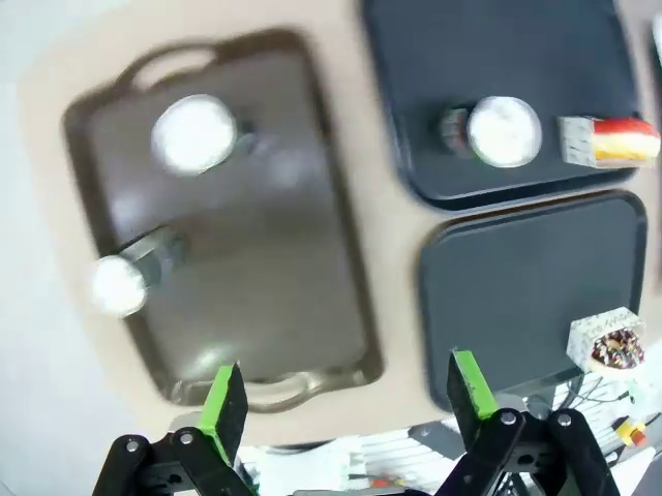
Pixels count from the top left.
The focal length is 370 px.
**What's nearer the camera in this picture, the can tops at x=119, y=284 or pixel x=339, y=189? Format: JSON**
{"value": "can tops at x=119, y=284"}

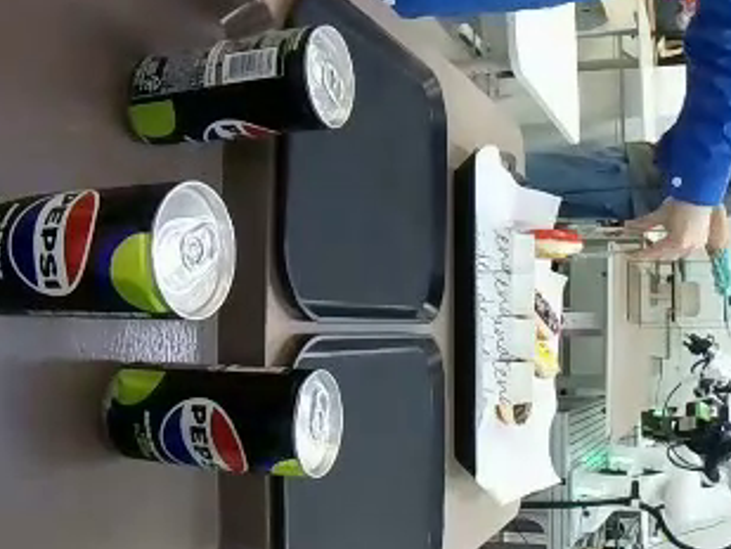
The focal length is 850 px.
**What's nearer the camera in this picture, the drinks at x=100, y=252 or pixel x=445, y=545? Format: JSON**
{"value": "drinks at x=100, y=252"}

